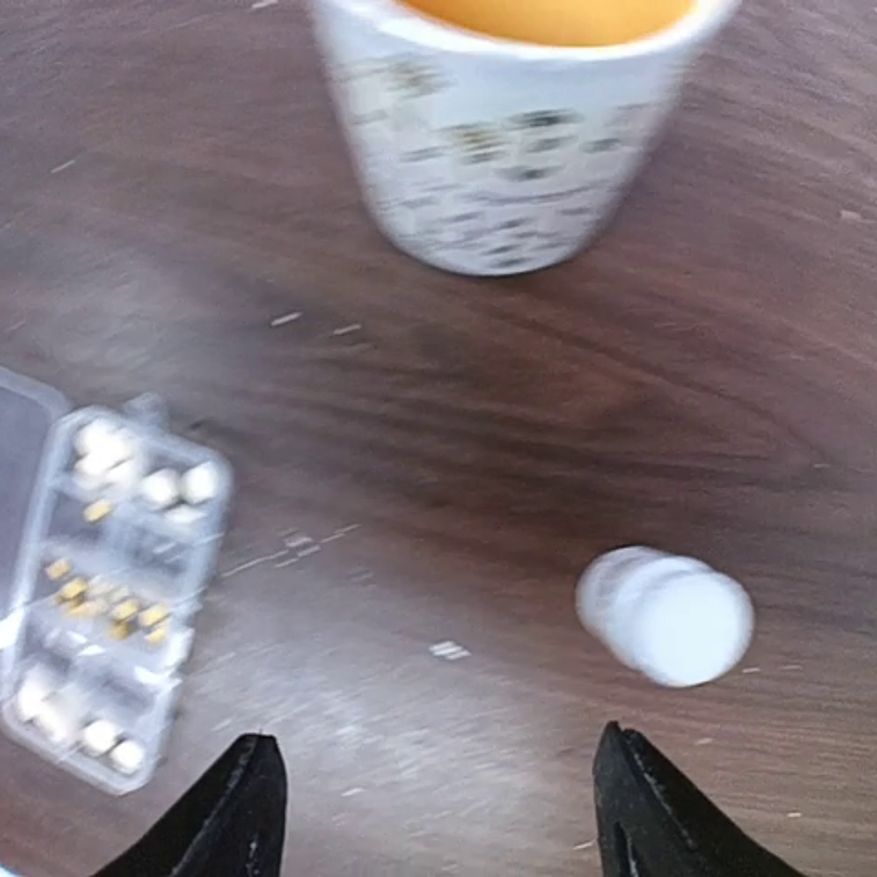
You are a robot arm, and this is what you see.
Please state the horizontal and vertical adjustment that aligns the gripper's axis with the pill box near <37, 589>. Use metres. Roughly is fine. left by 0.15 metres and down by 0.05 metres
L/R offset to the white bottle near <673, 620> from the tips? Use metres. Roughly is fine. right by 0.06 metres
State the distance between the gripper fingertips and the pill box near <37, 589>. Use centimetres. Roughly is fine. about 18 centimetres
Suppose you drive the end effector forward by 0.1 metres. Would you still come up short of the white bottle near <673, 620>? no
